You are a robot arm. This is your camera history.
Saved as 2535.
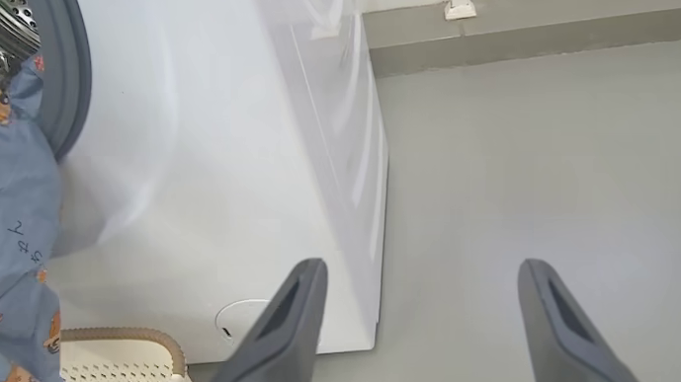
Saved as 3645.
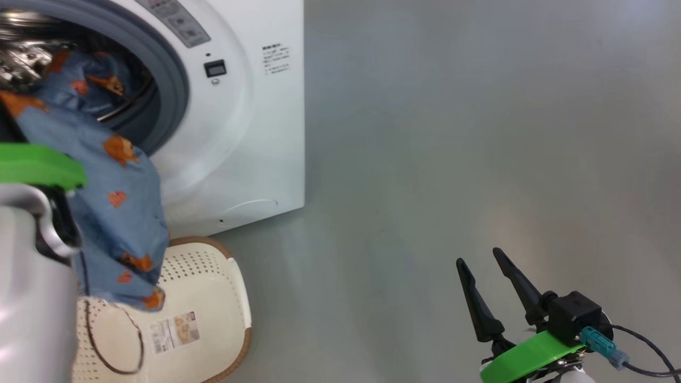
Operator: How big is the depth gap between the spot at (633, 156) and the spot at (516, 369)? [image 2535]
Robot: approx. 20.1 cm
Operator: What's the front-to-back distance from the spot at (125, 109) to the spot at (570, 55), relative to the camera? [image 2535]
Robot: approx. 58.1 cm
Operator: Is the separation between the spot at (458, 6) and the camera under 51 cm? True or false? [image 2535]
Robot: false
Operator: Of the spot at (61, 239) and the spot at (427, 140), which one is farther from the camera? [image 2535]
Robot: the spot at (427, 140)
